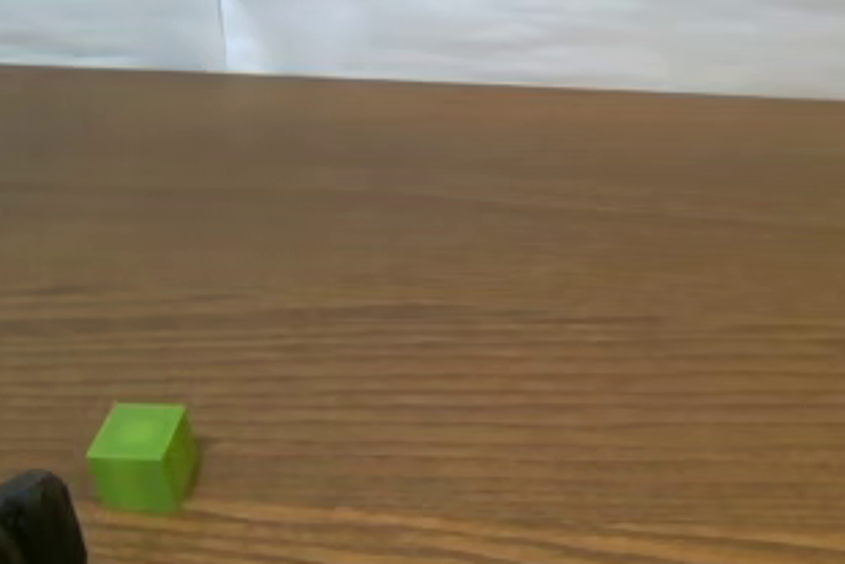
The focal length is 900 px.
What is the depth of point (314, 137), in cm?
56.7
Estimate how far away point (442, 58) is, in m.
0.64
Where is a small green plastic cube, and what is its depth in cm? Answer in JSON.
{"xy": [143, 453], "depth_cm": 29.8}
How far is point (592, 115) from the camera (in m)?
0.60
